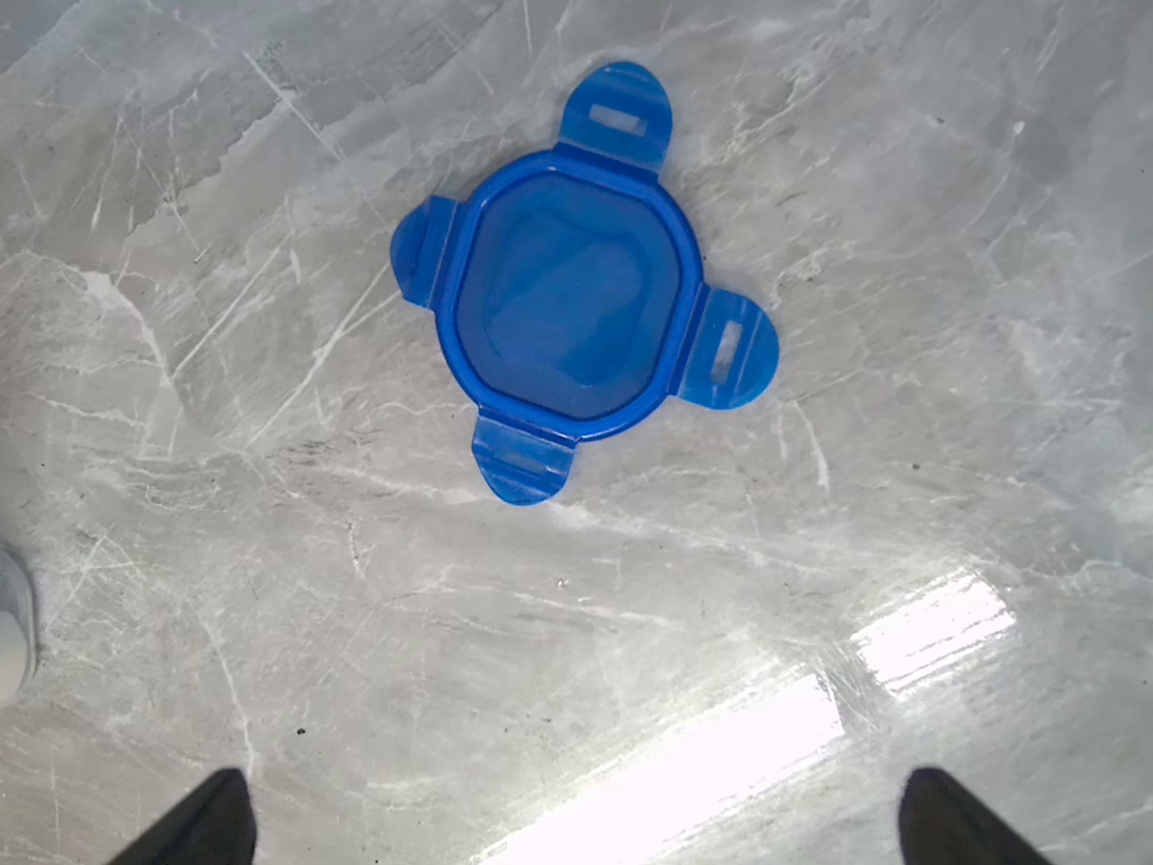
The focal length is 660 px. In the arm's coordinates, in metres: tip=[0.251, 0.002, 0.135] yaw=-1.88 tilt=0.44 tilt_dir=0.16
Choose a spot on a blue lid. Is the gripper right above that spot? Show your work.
Blue lid: pixel (553, 267)
Going straight down, the gripper lands at: (660, 559)
Error right in the picture ≈ -0.035 m
Error up in the picture ≈ 0.089 m
Picture right, in the arm's axes = (cos(yaw), sin(yaw)) = (cos(-1.88), sin(-1.88)) = (-0.304, -0.953)
Picture up, in the arm's axes = (-sin(yaw), cos(yaw)) = (0.953, -0.304)
Move = error right × picture right + error up × picture up = -0.035 × (-0.304, -0.953) + 0.089 × (0.953, -0.304) = (0.095, 0.006) m
Target = tip + move = (0.251, 0.002) + (0.095, 0.006) = (0.346, 0.008) m
Length of the move = √(0.095² + 0.006²) = 0.095 m
Lined up (within 0.02 m)? 0.095 ≥ 0.02, so no
